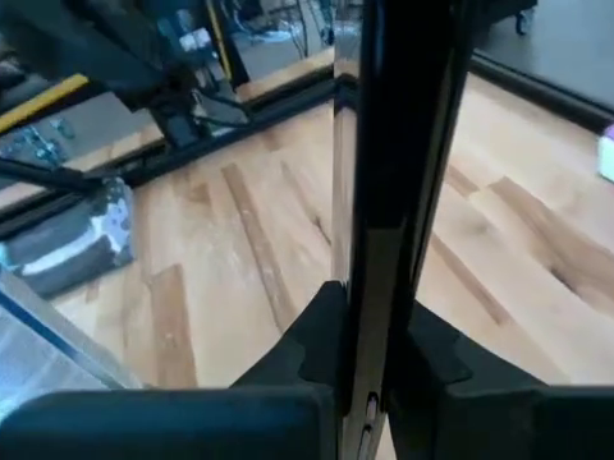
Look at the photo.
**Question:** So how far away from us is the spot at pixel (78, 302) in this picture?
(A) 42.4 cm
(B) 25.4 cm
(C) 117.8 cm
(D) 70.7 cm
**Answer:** (A) 42.4 cm

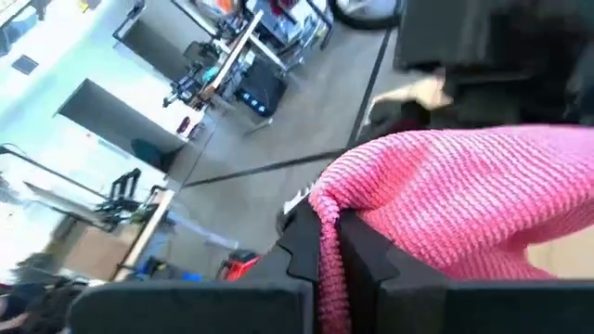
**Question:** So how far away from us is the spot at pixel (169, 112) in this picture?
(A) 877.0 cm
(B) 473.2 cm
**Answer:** (B) 473.2 cm

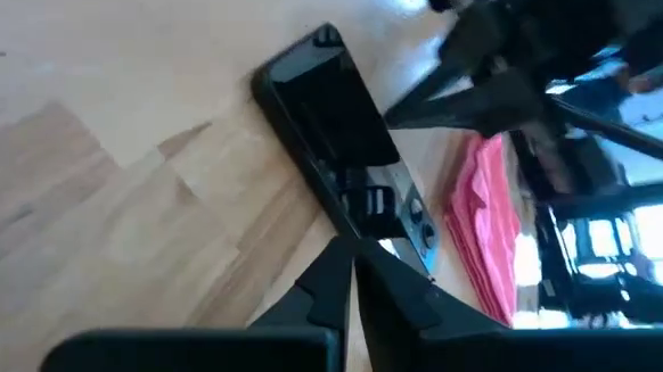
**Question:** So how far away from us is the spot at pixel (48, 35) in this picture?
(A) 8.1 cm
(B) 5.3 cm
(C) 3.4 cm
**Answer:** (A) 8.1 cm

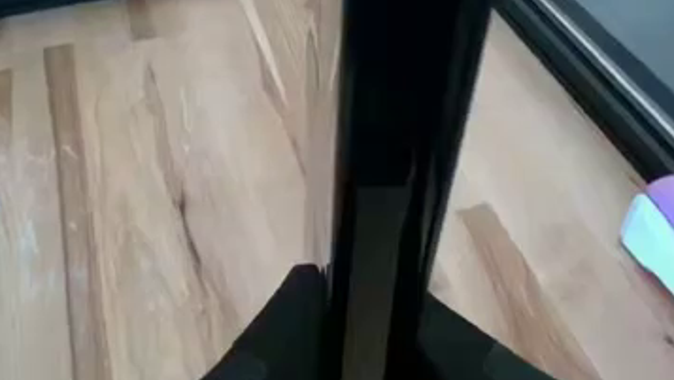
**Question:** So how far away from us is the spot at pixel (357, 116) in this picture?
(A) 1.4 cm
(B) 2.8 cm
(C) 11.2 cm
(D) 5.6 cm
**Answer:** (D) 5.6 cm

